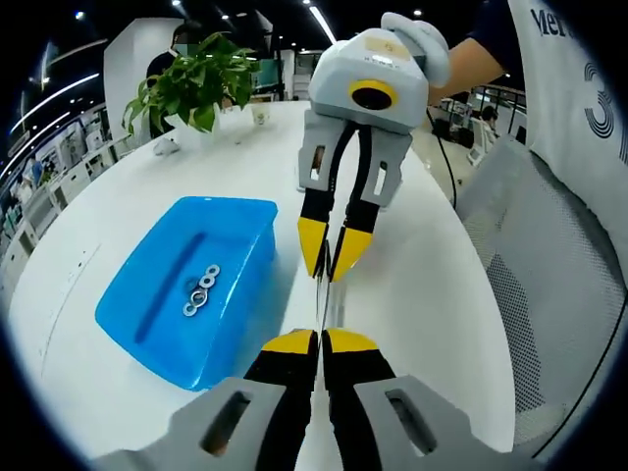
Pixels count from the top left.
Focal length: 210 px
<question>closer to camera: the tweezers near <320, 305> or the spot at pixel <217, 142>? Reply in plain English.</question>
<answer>It looks like the tweezers near <320, 305> is nearer.</answer>
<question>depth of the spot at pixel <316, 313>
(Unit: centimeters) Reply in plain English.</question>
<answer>About 16.2 centimetres.</answer>
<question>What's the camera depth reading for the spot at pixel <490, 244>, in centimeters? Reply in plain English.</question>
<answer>Approximately 22.6 centimetres.</answer>
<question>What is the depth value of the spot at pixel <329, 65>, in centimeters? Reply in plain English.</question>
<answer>That's 7.9 centimetres.</answer>
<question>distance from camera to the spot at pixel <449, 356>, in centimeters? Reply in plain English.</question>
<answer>Estimated at 12.6 centimetres.</answer>
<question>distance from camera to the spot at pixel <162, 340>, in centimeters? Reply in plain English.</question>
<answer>Close to 12.4 centimetres.</answer>
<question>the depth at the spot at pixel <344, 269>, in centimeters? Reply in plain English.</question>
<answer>Roughly 15.3 centimetres from the viewpoint.</answer>
